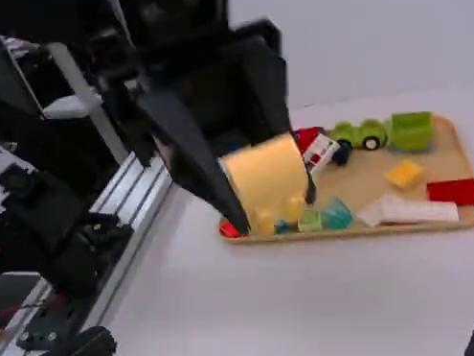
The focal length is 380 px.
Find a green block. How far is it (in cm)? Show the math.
Pixel: (411, 133)
Edge pixels: (389, 131), (432, 131)
Size in pixels = 432 − 389 = 43 px
Physical size ≈ 6.6 cm
Depth = focal length × physical size / size in pixels = 380 × 6.6 / 43 = 58.3 cm
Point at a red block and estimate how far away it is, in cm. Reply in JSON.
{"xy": [460, 191], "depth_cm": 50.7}
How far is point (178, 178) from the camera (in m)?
0.211
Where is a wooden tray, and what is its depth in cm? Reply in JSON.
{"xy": [358, 183], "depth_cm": 59.6}
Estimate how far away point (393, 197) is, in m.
0.538
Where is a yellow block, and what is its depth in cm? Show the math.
Pixel: (407, 174)
Edge pixels: (398, 166), (413, 185)
Size in pixels = √((413 − 398)² + (185 − 166)²) = 24 px
Physical size ≈ 3.7 cm
Depth = focal length × physical size / size in pixels = 380 × 3.7 / 24 = 58.6 cm
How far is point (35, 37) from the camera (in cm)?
23.7
